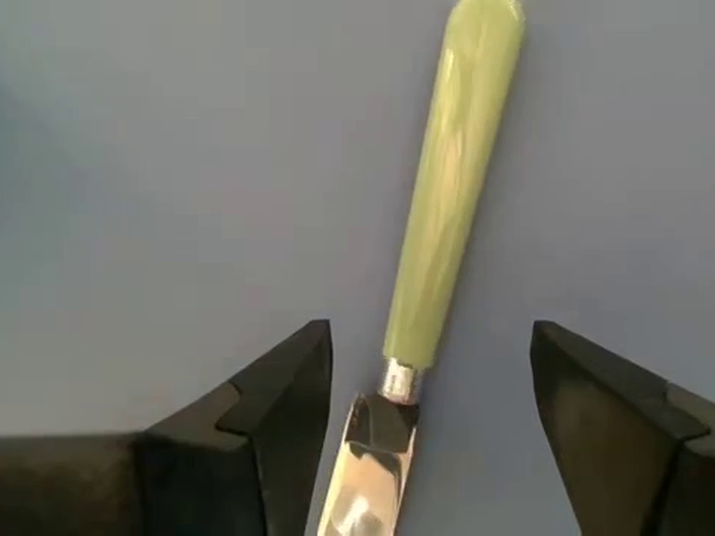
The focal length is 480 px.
* **spatial distance the olive-green-handled knife at [443, 194] to the spot at pixel [514, 42] (cm):** 4
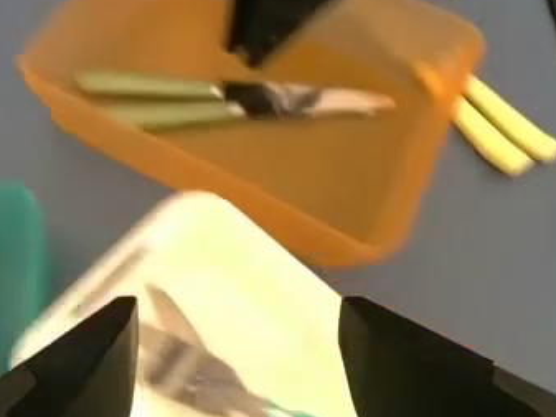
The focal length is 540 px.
* **spatial distance the spot at pixel [365, 346] to the white tray at [268, 295] (cm):** 20
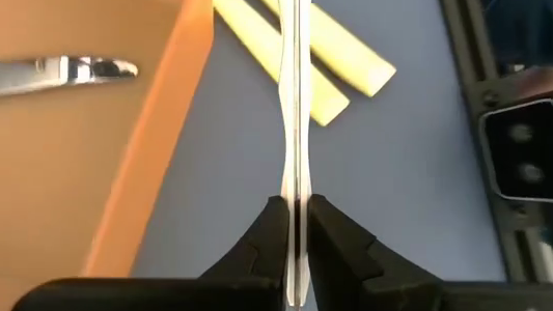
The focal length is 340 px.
* **spatial distance the spot at pixel [343, 116] to the spot at pixel [313, 32] (cm):** 5
